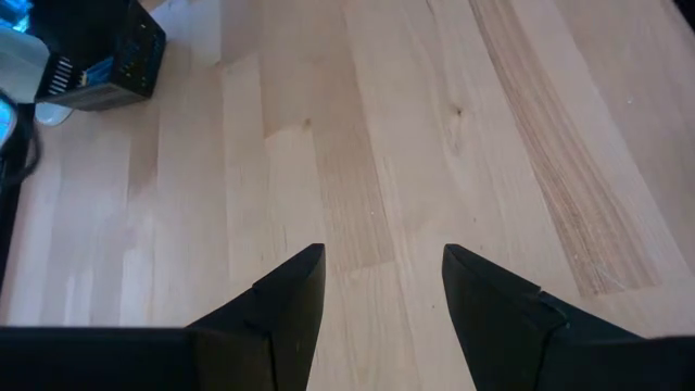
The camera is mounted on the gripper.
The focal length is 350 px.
In which lateral direction, left or right, does the small black basket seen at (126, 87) sit relative to the gripper?
left
On the wrist camera, does the arm need to shift up or down to be pointed dead at the small black basket?
up
Approach-axis distance from fingertips to the small black basket, please. Report lengths in centimeters. Just the number.
29.7
